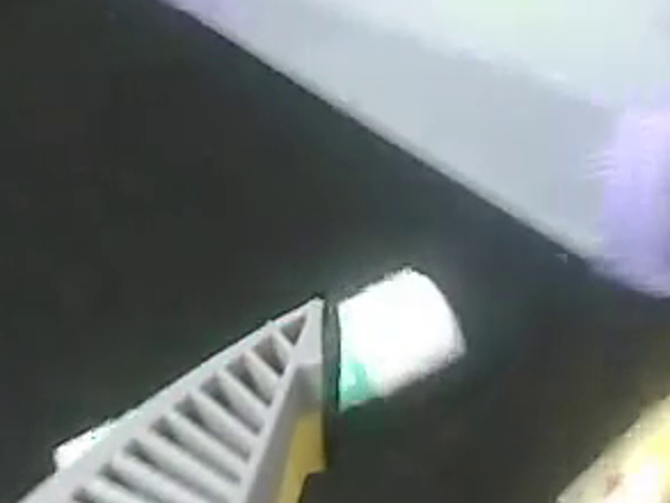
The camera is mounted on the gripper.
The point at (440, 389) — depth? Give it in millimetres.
Close to 228 millimetres.
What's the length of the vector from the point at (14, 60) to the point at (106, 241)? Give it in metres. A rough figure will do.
Straight line: 0.08 metres.
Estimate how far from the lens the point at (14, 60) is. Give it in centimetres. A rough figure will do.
32 centimetres.
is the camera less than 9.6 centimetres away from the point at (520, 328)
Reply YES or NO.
NO
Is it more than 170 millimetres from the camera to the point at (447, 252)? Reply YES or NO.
YES
